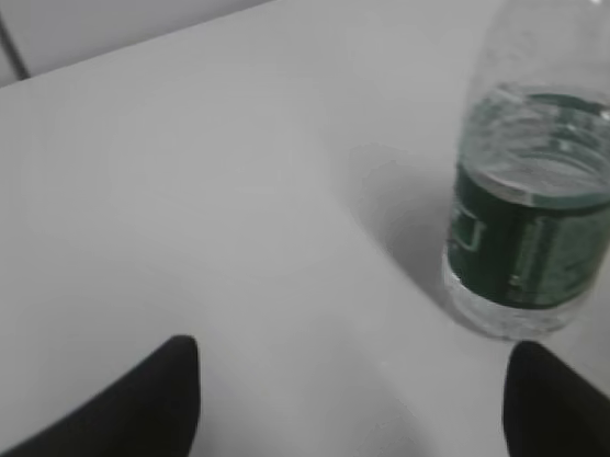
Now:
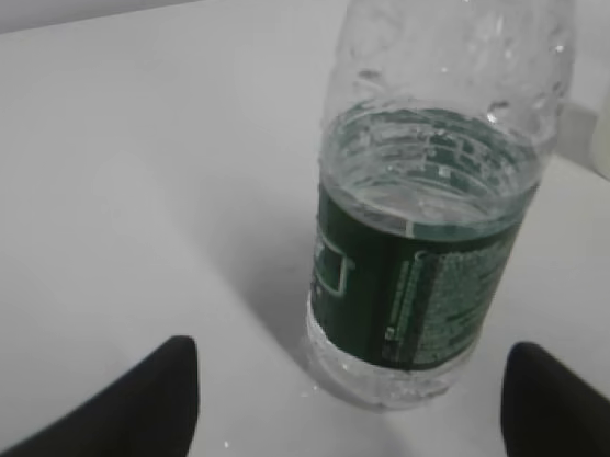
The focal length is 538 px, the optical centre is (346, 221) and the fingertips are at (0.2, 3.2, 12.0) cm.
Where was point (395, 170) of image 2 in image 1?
[522, 147]
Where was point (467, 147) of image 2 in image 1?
[589, 126]
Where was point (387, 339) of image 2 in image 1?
[512, 284]
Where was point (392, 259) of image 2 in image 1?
[517, 222]
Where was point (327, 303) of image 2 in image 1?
[462, 256]
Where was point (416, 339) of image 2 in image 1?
[537, 284]
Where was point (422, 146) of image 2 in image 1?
[548, 126]
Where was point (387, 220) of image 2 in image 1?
[513, 192]
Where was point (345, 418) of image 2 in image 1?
[474, 347]
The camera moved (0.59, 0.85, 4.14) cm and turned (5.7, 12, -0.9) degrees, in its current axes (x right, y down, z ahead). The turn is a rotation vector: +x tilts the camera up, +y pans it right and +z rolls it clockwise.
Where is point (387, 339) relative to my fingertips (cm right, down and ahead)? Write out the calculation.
In image 1: (512, 284)
Lens distortion: small
With the camera's turn undone = (512, 284) rotated by (-5.7, -12, 0.9) degrees = (395, 337)
Shift in x = 395 - 387 = 8 px, too small to triangulate
Depth: about 15.2 cm
Right of the camera = (x - centre x) * depth / focal length = (387 - 346) * 15.2 / 538 = 1.2 cm
Down from the camera = (y - centre y) * depth / focal length = (339 - 221) * 15.2 / 538 = 3.3 cm
From the fingertips = (right, down, depth) - fingertips = (1.2, 3.3, 15.2) - (0.2, 3.2, 12.0) = (1.0, 0.1, 3.2) cm
Is that point where the fingertips would close? no
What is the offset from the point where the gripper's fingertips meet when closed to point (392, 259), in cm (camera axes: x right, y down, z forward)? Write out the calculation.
In image 1: (517, 222)
Lens distortion: small
With the camera's turn undone = (517, 222) rotated by (-5.7, -12, 0.9) degrees = (399, 276)
Shift in y = 276 - 259 = 17 px
Pixels from centre = 276 - 221 = 55 px
Depth = (focal length * move down - pixels from centre * move ahead) / shift = (538 * 0.85 - 55 * 4.14) / 17 = (457.3 - 227.7) / 17 = 229.6 / 17 = 13.5 cm
Right of the camera = (x - centre x) * depth / focal length = (392 - 346) * 13.5 / 538 = 1.2 cm
Down from the camera = (y - centre y) * depth / focal length = (259 - 221) * 13.5 / 538 = 1.0 cm
From the fingertips = (right, down, depth) - fingertips = (1.2, 1.0, 13.5) - (0.2, 3.2, 12.0) = (1.0, -2.2, 1.5) cm
Is that point where the fingertips would close? no
